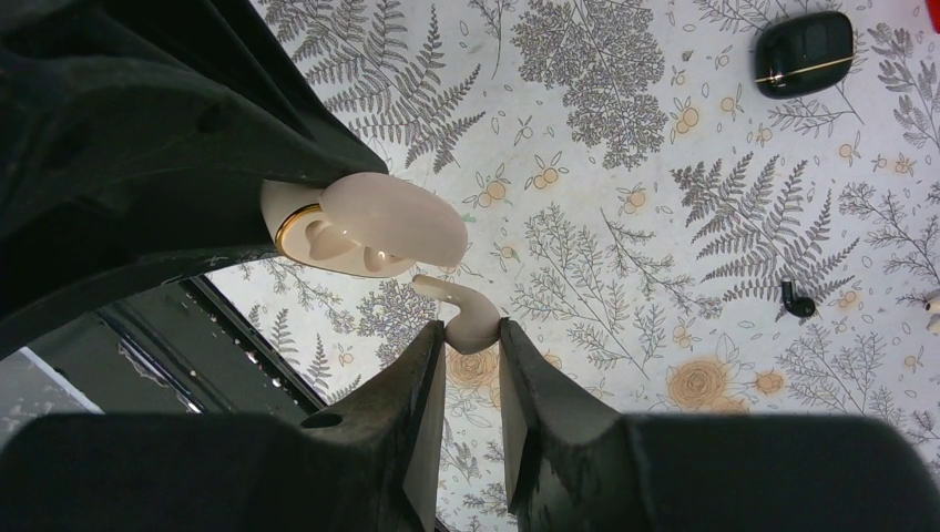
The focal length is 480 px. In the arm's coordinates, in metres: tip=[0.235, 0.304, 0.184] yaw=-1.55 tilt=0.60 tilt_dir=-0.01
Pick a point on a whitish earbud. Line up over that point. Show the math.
Whitish earbud: at (471, 331)
Where the gripper would land: (471, 330)
Gap right in the picture: about 0.000 m
Gap up in the picture: about 0.004 m
Picture right, in the arm's axes = (cos(yaw), sin(yaw)) = (cos(-1.55), sin(-1.55)) = (0.021, -1.000)
Picture up, in the arm's axes = (-sin(yaw), cos(yaw)) = (1.000, 0.021)
Move = gap right * picture right + gap up * picture up = 0.000 * (0.021, -1.000) + 0.004 * (1.000, 0.021) = (0.004, 0.000) m
Target = tip + move = (0.235, 0.304) + (0.004, 0.000) = (0.239, 0.304) m
Length of the move = sqrt(0.004^2 + 0.000^2) = 0.004 m
Already lined up (within 0.02 m)? 0.004 < 0.02, so yes
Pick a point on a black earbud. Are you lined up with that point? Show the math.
Black earbud: at (800, 307)
Where the gripper would land: (471, 330)
Gap right in the picture: about 0.232 m
Gap up in the picture: about -0.059 m (measured parallel to the ground, though from here the point appears above the landing spot)
Picture right, in the arm's axes = (cos(yaw), sin(yaw)) = (cos(-1.55), sin(-1.55)) = (0.021, -1.000)
Picture up, in the arm's axes = (-sin(yaw), cos(yaw)) = (1.000, 0.021)
Move = gap right * picture right + gap up * picture up = 0.232 * (0.021, -1.000) + (-0.059) * (1.000, 0.021) = (-0.054, -0.233) m
Target = tip + move = (0.235, 0.304) + (-0.054, -0.233) = (0.181, 0.071) m
Length of the move = sqrt((-0.054)^2 + (-0.233)^2) = 0.239 m
Lined up (within 0.02 m)? 0.239 >= 0.02, so no
